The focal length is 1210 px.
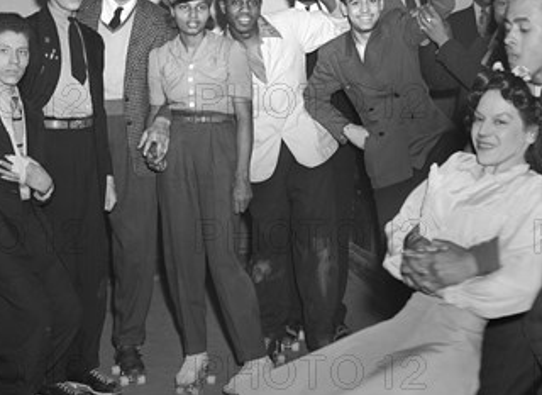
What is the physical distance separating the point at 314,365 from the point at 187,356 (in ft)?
7.03

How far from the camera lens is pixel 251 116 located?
495cm

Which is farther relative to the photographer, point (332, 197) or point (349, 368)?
point (332, 197)

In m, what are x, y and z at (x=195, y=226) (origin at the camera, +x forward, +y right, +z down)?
(4.96, -0.31, 0.12)

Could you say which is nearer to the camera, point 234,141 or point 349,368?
point 349,368

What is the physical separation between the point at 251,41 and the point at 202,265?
0.97 m

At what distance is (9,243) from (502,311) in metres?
1.96

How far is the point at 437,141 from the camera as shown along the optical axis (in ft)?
16.8

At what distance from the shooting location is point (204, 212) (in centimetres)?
495

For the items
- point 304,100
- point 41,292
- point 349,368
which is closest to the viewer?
point 349,368

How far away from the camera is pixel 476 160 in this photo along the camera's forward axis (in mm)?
3248

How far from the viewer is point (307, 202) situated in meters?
5.25

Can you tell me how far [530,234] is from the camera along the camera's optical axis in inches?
118

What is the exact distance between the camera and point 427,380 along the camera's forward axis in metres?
2.98

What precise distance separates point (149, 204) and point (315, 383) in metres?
2.28

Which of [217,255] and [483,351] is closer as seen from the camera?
[483,351]

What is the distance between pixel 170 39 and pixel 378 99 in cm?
91

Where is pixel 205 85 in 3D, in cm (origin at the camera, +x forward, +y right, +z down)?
(487, -26, -45)

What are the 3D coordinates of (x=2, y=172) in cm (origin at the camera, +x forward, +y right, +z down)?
(430, -93, -9)

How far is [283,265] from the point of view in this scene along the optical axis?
554cm

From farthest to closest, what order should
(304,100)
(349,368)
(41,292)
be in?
1. (304,100)
2. (41,292)
3. (349,368)

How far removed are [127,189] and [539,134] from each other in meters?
2.40

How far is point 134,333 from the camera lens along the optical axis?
5.22 meters
